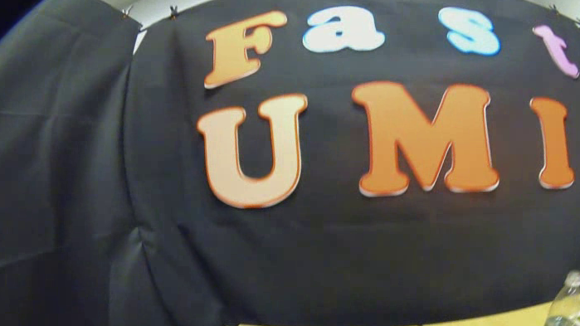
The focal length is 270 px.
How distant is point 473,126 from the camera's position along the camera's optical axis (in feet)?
1.674

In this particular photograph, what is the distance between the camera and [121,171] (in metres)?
0.686

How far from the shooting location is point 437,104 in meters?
0.540

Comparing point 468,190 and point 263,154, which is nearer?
point 468,190

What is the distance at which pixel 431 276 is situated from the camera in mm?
526

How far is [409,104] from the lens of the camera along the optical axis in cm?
55.5

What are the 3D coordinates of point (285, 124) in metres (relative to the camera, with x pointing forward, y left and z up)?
(0.643, 0.012, 0.109)

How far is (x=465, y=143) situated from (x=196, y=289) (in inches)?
34.66

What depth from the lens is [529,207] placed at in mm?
454

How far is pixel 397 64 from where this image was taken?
0.574 m

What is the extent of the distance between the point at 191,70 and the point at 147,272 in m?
0.704

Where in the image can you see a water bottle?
[557, 320]

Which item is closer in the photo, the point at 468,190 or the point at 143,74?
the point at 468,190

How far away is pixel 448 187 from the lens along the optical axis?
525 mm

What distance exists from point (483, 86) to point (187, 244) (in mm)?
952

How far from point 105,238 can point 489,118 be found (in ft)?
3.349

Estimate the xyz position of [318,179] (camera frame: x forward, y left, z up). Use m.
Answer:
(0.610, -0.065, -0.043)
